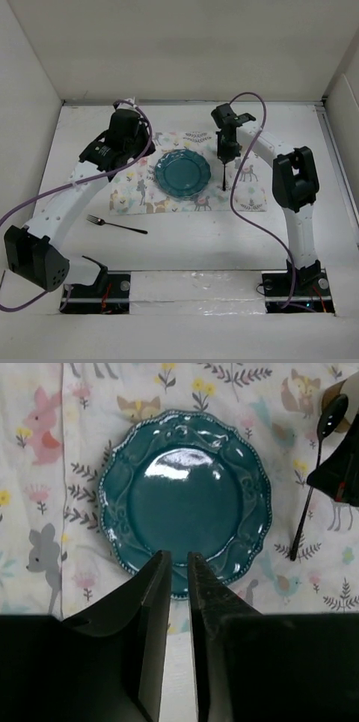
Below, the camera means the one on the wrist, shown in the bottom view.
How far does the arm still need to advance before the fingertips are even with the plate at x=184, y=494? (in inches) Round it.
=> 7
